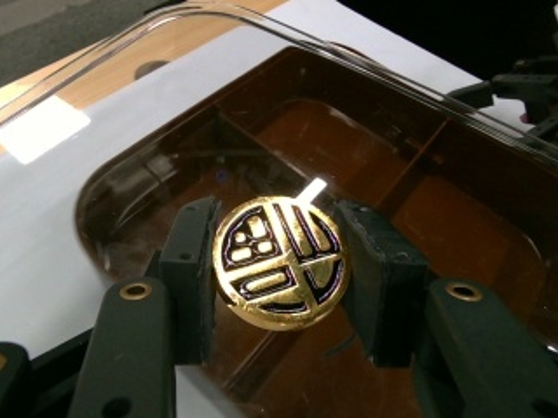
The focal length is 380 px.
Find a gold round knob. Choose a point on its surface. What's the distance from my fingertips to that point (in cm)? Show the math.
Where the fingertips would meet: at (276, 230), depth ≈ 11.2 cm
Gold round knob: at (279, 263), depth ≈ 9.0 cm
Forward = object depth - fingertip depth = 9.0 - 11.2 = -2.2 cm
Right of the fingertips ≈ -0.1 cm
Down from the fingertips ≈ 0.7 cm
Distance = sqrt(forward^2 + right^2 + down^2) = sqrt((-2.2)^2 + (-0.1)^2 + 0.7^2) = 2.3 cm
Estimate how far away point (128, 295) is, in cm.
6.9
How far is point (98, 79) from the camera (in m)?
0.355
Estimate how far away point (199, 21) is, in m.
0.426
